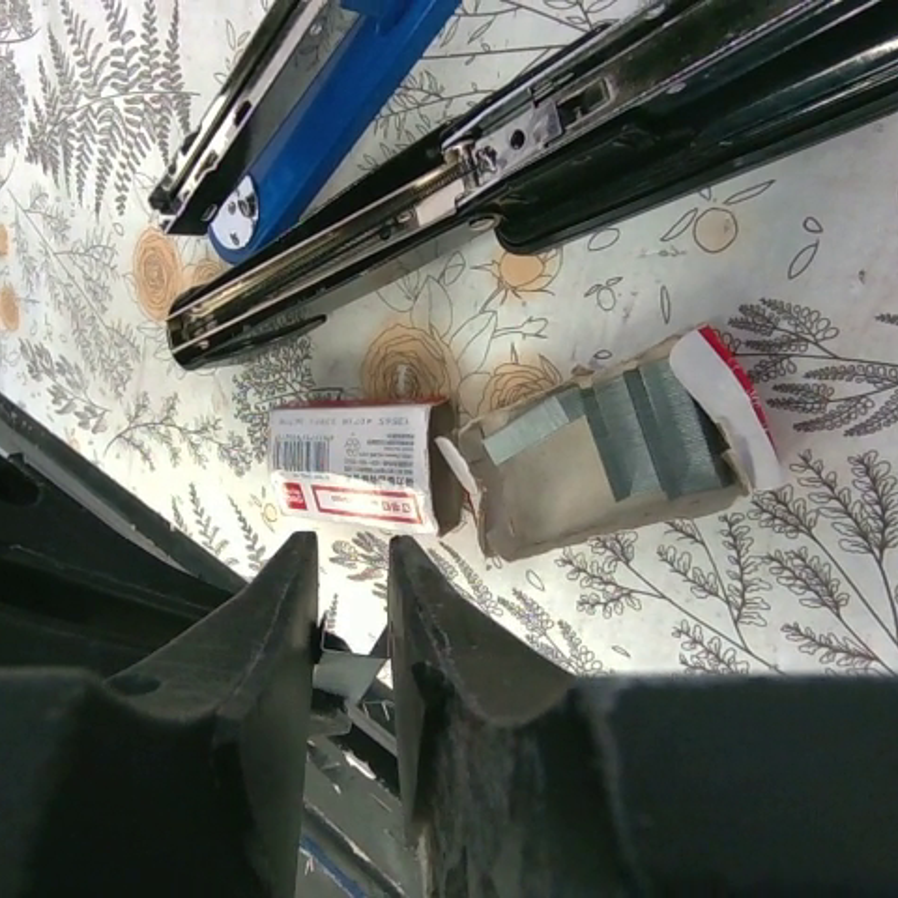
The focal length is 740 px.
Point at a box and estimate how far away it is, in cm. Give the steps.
Position in the image: (350, 468)
Edges: (352, 523), (355, 405)
Size in the image = sqrt((355 - 352)^2 + (523 - 405)^2) = 118 px
Actual size: about 3.7 cm
Distance from the camera = focal length * actual size / size in the image = 740 * 3.7 / 118 = 23.2 cm
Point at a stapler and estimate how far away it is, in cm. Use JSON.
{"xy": [322, 94], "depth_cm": 21.5}
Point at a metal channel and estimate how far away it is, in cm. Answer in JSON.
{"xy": [313, 251], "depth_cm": 20.6}
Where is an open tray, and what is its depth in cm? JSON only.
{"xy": [603, 449], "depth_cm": 17.7}
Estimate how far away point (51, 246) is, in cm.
38.3
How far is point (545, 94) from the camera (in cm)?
14.9
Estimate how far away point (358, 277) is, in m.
0.196
